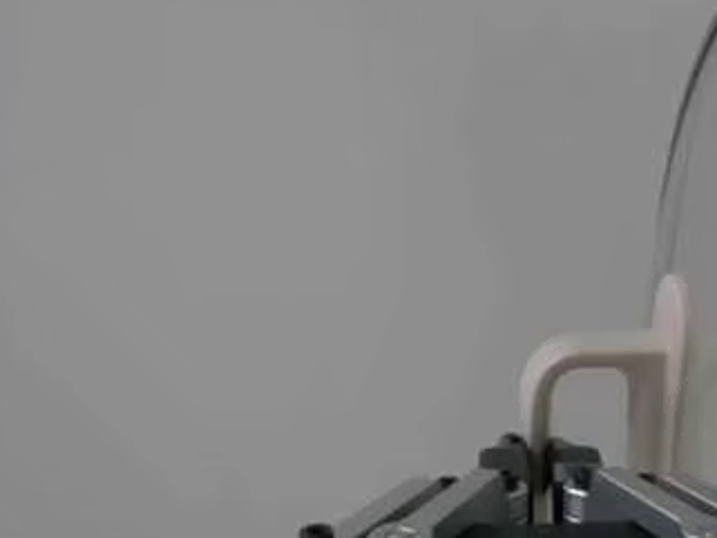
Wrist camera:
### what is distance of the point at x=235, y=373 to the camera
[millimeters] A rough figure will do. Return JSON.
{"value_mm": 595}

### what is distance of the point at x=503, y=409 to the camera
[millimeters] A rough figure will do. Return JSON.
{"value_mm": 578}

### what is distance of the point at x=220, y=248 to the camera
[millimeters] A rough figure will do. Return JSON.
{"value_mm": 572}

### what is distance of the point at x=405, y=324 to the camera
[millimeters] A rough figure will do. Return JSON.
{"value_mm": 578}

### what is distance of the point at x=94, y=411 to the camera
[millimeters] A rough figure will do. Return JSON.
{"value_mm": 616}

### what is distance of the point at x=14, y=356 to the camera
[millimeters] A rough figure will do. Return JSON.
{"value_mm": 610}

